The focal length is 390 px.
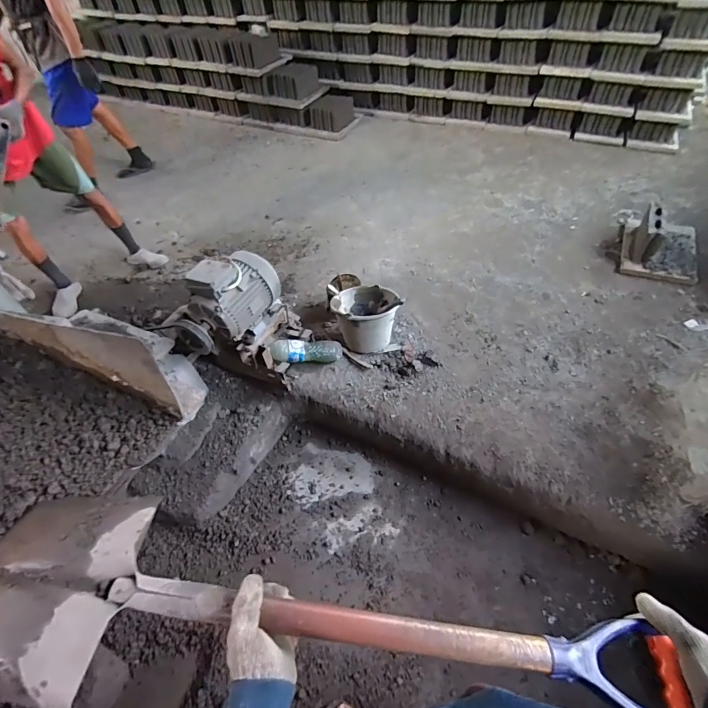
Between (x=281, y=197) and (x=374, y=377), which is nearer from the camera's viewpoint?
(x=374, y=377)

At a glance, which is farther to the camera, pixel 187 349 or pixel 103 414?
pixel 187 349

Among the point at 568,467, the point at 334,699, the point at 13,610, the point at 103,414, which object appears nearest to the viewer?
the point at 13,610

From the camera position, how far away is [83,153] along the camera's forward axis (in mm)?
2072

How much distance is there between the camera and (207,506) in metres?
1.31

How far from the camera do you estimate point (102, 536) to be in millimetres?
506

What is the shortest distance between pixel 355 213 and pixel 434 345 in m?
0.97

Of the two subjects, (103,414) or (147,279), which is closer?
(103,414)

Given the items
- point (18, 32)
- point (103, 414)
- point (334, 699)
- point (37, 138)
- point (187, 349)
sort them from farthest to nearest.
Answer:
point (18, 32) → point (37, 138) → point (187, 349) → point (334, 699) → point (103, 414)

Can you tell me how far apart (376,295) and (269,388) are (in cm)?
56.0

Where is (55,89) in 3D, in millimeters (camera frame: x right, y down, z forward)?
(-1390, -1231, 1838)

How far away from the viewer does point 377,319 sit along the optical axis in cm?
149.5

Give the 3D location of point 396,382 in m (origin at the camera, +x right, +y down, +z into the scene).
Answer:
(0.155, 0.105, 1.449)

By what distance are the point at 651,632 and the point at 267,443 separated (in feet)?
3.94

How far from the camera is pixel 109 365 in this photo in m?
0.65

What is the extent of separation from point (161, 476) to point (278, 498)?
39.3 centimetres

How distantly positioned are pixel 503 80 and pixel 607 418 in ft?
6.85

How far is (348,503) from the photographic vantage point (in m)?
1.37

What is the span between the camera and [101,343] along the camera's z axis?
612mm

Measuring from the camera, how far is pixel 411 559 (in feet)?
4.06

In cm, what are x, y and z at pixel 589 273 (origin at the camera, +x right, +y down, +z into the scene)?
(103.4, -35.4, 173.6)

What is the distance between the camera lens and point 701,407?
1204 mm
